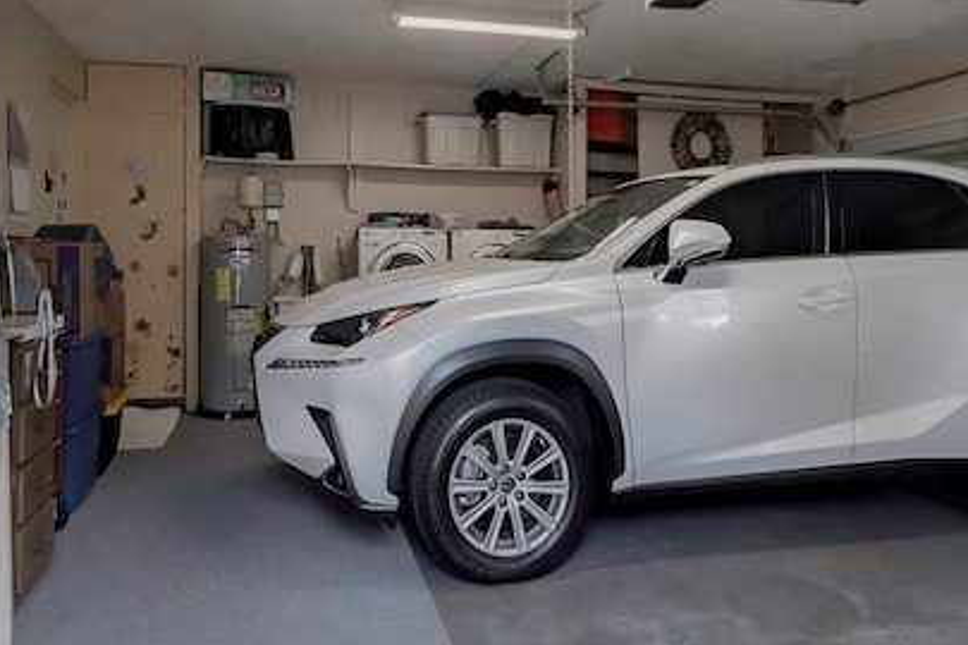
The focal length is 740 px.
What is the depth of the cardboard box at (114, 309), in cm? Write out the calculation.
Opposite edges: (117, 273), (117, 336)
True size ~ 37.1 cm
Size in the image = 336 - 273 = 63 px
Depth = focal length * true size / size in the image = 740 * 37.1 / 63 = 435.8 cm
